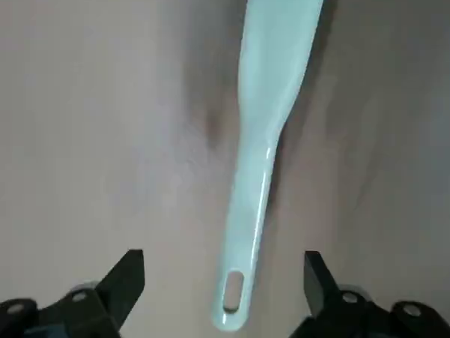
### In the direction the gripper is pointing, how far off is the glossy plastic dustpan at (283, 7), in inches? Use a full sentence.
Along where the gripper points, the separation between its tips and the glossy plastic dustpan at (283, 7) is 0.4in.

